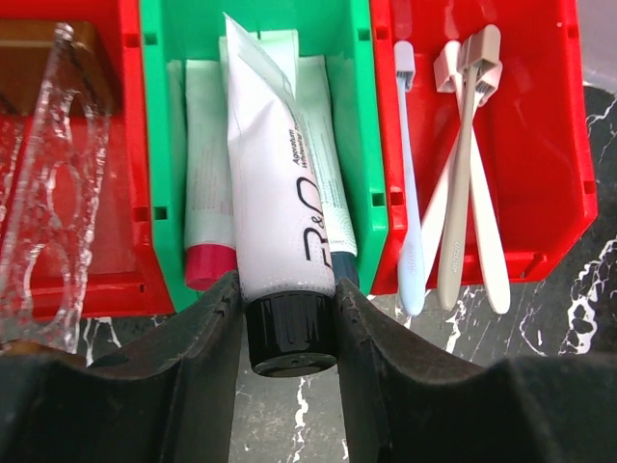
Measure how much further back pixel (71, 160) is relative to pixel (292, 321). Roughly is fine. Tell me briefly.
It's 9 cm farther away.
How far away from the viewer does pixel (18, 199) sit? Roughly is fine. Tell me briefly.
I'd say 17 cm.
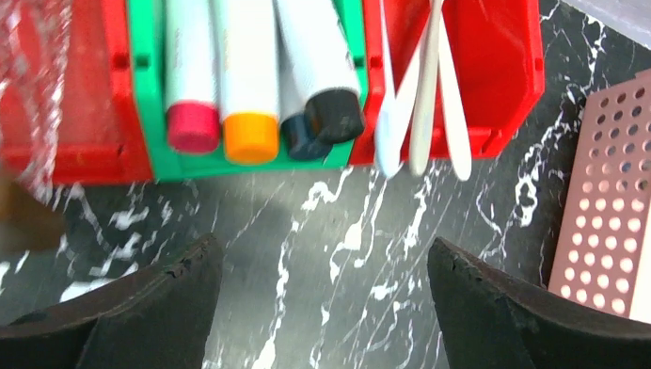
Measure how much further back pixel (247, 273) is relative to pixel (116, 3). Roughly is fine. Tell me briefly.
It's 9 cm farther away.
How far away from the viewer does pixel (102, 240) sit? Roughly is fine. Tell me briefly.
I'd say 26 cm.
